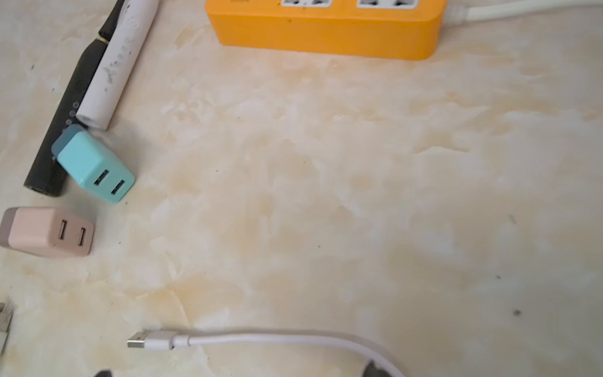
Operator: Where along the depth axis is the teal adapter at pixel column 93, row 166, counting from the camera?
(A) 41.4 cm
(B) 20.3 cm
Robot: B
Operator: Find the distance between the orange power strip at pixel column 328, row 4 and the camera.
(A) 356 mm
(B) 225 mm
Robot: B
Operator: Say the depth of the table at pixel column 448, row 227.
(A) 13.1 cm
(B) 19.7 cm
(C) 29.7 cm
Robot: B
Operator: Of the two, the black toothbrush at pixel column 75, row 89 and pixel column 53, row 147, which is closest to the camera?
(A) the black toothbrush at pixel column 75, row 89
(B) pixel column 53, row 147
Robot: B
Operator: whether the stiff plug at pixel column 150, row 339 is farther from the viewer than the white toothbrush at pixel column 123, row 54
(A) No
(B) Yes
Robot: A
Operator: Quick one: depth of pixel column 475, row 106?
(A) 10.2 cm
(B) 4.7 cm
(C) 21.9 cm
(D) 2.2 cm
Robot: C
